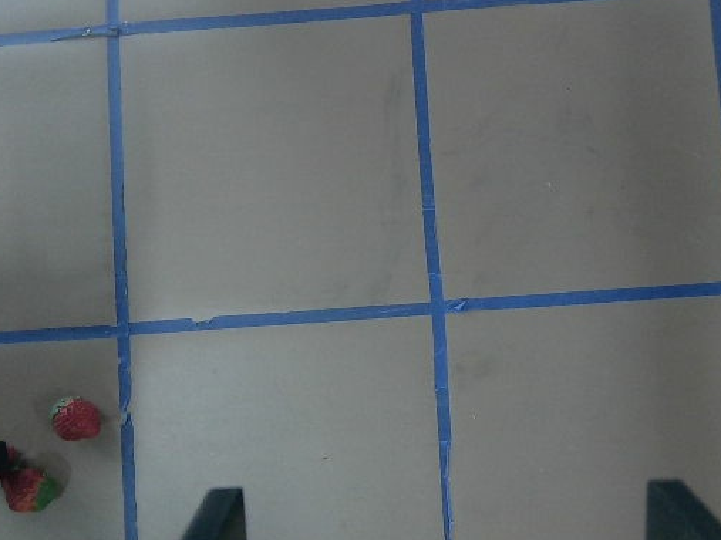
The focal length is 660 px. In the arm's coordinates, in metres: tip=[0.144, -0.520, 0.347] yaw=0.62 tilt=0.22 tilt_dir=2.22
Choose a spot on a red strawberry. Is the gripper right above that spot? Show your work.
Red strawberry: at (74, 415)
Going straight down, the gripper lands at: (417, 390)
Gap right in the image ≈ -0.251 m
Gap up in the image ≈ -0.011 m
Image right, in the arm's axes = (cos(yaw), sin(yaw)) = (cos(0.62), sin(0.62)) = (0.814, 0.581)
Image up, in the arm's axes = (-sin(yaw), cos(yaw)) = (-0.581, 0.814)
Move = gap right × image right + gap up × image up = -0.251 × (0.814, 0.581) + (-0.011) × (-0.581, 0.814) = (-0.198, -0.155) m
Goal = tip + move = (0.144, -0.520) + (-0.198, -0.155) = (-0.054, -0.675) m
Length of the move = √((-0.198)² + (-0.155)²) = 0.251 m
Lined up (within 0.02 m)? 0.251 ≥ 0.02, so no
